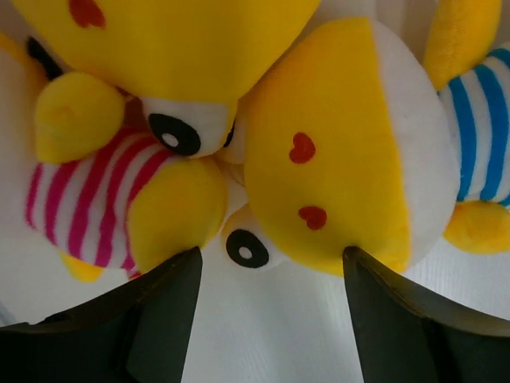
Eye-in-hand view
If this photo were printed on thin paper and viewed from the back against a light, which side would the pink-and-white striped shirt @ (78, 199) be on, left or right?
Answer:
Right.
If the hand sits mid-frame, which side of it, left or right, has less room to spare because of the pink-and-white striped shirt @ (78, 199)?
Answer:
Left.
